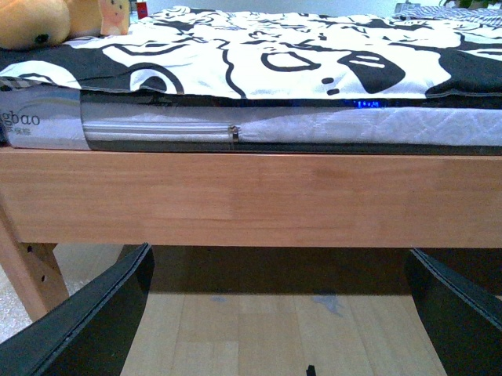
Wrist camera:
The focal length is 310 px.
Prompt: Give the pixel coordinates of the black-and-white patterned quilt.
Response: (274, 47)

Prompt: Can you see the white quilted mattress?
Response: Yes.

